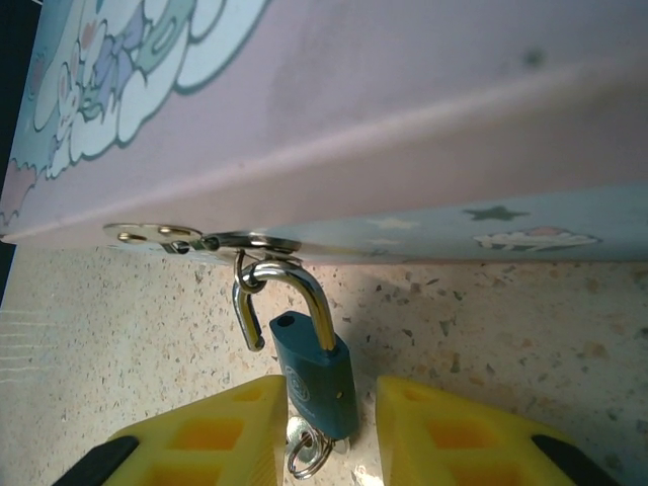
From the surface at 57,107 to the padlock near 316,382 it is 0.084 meters.
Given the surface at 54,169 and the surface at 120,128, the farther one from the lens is the surface at 54,169.
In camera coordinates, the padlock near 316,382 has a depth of 0.093 meters.
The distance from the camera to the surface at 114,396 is 0.220 meters.
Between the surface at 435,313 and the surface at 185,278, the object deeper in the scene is the surface at 185,278.
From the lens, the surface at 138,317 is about 0.216 meters away.
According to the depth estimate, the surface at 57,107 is 0.086 meters from the camera.
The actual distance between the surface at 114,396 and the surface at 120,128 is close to 0.213 meters.
